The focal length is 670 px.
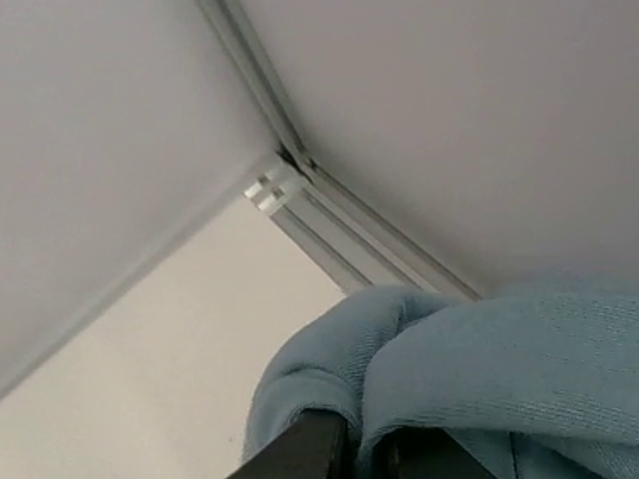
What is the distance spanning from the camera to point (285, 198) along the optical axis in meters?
0.773

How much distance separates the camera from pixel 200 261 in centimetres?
74.7

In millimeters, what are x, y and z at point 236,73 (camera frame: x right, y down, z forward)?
(-86, -173, 725)

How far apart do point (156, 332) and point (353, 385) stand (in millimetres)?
620

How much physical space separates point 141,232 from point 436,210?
0.338m

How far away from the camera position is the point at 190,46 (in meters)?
0.678

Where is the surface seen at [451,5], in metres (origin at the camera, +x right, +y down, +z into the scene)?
(0.073, -0.128, 0.370)

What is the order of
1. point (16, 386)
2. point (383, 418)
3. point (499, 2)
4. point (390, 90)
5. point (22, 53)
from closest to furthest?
point (383, 418) < point (499, 2) < point (390, 90) < point (22, 53) < point (16, 386)

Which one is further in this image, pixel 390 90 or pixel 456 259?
pixel 456 259

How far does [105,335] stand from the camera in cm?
73.5

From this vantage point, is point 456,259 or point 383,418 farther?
point 456,259

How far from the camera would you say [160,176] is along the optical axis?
737 mm

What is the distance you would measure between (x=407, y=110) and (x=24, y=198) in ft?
1.241

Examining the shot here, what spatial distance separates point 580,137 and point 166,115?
0.461 m

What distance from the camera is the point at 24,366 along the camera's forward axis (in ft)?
2.442

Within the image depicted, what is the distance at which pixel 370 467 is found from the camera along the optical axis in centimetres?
9.6

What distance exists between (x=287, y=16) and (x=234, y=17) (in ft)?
0.351

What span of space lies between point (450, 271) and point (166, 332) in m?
0.303

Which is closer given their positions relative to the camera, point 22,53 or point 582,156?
point 582,156

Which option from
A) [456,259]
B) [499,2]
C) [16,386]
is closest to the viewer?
[499,2]

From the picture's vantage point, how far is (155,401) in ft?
2.195

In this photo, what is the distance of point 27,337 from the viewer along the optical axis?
0.740 m

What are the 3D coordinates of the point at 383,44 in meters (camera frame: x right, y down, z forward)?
(0.045, -0.134, 0.468)
